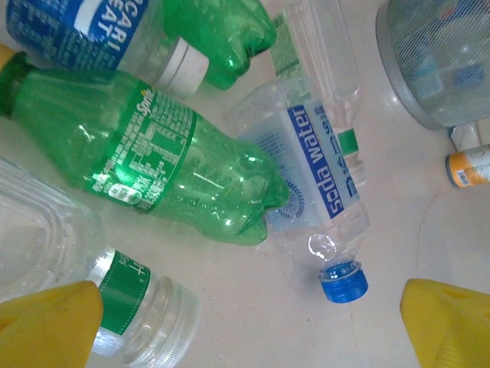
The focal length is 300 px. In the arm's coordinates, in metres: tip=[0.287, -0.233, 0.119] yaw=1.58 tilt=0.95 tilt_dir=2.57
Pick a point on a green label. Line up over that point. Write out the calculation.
Green label: at (123, 287)
Where the gripper would land: (175, 290)
Error right in the picture ≈ -0.025 m
Error up in the picture ≈ 0.002 m
Picture right, in the arm's axes = (cos(yaw), sin(yaw)) = (cos(1.58), sin(1.58)) = (-0.009, 1.000)
Picture up, in the arm's axes = (-sin(yaw), cos(yaw)) = (-1.000, -0.009)
Move = error right × picture right + error up × picture up = -0.025 × (-0.009, 1.000) + 0.002 × (-1.000, -0.009) = (-0.002, -0.025) m
Target = tip + move = (0.287, -0.233) + (-0.002, -0.025) = (0.285, -0.258) m
Length of the move = √((-0.002)² + (-0.025)²) = 0.025 m
Already lined up (within 0.02 m)? 0.025 ≥ 0.02, so no
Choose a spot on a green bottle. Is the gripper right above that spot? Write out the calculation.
Green bottle: at (123, 142)
Where the gripper would land: (175, 290)
Error right in the picture ≈ -0.033 m
Error up in the picture ≈ 0.059 m
Picture right, in the arm's axes = (cos(yaw), sin(yaw)) = (cos(1.58), sin(1.58)) = (-0.009, 1.000)
Picture up, in the arm's axes = (-sin(yaw), cos(yaw)) = (-1.000, -0.009)
Move = error right × picture right + error up × picture up = -0.033 × (-0.009, 1.000) + 0.059 × (-1.000, -0.009) = (-0.059, -0.034) m
Target = tip + move = (0.287, -0.233) + (-0.059, -0.034) = (0.228, -0.267) m
Length of the move = √((-0.059)² + (-0.034)²) = 0.068 m
Lined up (within 0.02 m)? 0.068 ≥ 0.02, so no
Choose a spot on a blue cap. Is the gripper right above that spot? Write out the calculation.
Blue cap: at (344, 283)
Where the gripper would land: (175, 290)
Error right in the picture ≈ 0.127 m
Error up in the picture ≈ 0.001 m
Picture right, in the arm's axes = (cos(yaw), sin(yaw)) = (cos(1.58), sin(1.58)) = (-0.009, 1.000)
Picture up, in the arm's axes = (-sin(yaw), cos(yaw)) = (-1.000, -0.009)
Move = error right × picture right + error up × picture up = 0.127 × (-0.009, 1.000) + 0.001 × (-1.000, -0.009) = (-0.002, 0.127) m
Target = tip + move = (0.287, -0.233) + (-0.002, 0.127) = (0.285, -0.106) m
Length of the move = √((-0.002)² + 0.127²) = 0.127 m
Lined up (within 0.02 m)? 0.127 ≥ 0.02, so no
